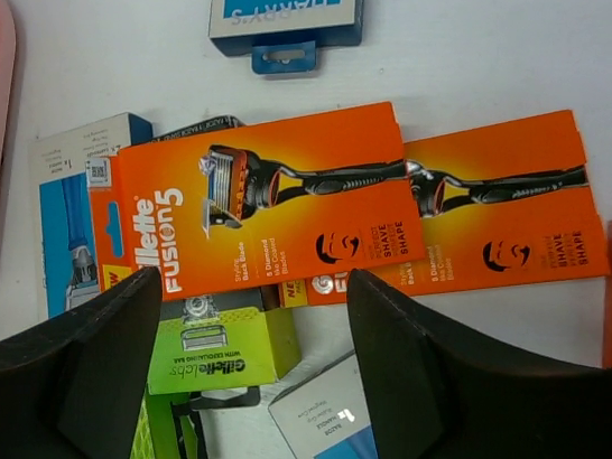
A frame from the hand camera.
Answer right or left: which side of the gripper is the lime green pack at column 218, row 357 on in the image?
left
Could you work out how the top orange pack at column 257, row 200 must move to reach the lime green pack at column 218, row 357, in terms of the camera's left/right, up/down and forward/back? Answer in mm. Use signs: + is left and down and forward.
+26, +103, +24
